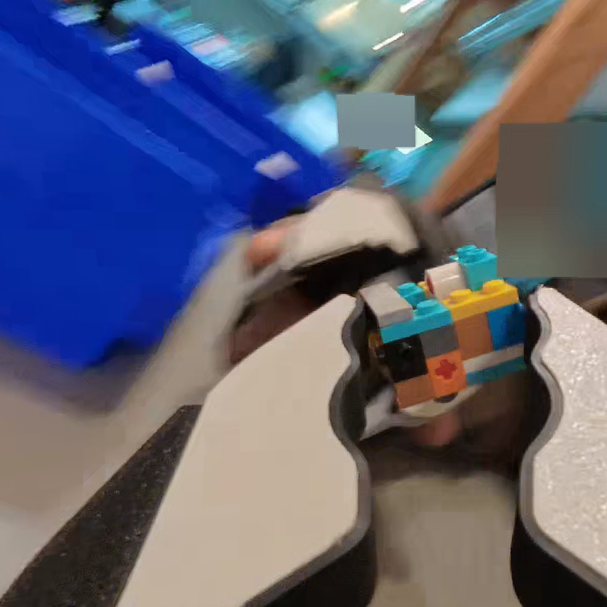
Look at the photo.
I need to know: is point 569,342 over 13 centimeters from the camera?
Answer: no
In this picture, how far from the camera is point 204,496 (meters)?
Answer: approximately 0.081 meters
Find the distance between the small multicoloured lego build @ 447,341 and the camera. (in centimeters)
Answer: approximately 12.1 centimeters
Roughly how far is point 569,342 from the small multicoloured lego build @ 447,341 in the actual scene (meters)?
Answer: approximately 0.029 meters
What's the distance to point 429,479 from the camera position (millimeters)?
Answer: approximately 378 millimeters
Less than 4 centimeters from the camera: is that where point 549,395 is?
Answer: no
